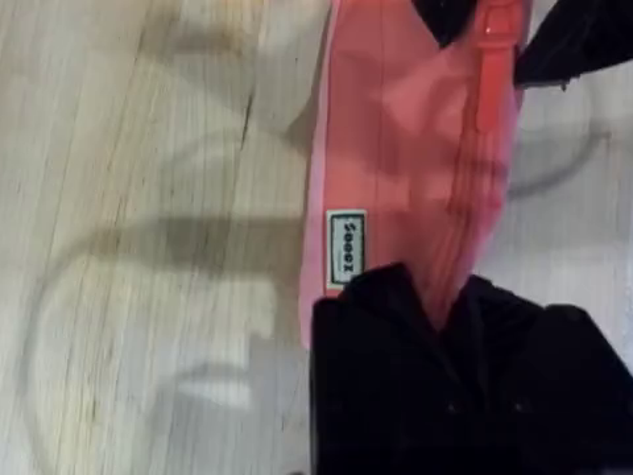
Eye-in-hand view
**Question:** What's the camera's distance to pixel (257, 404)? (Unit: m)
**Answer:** About 0.253 metres.

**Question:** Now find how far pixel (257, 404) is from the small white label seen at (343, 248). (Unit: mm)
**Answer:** About 98 millimetres.

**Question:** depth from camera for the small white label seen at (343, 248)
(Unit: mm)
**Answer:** About 224 millimetres.

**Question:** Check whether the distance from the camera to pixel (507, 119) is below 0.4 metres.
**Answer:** Yes.

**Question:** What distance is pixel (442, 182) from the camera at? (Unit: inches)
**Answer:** About 7.8 inches.

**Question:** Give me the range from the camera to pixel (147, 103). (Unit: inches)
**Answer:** About 10.4 inches.

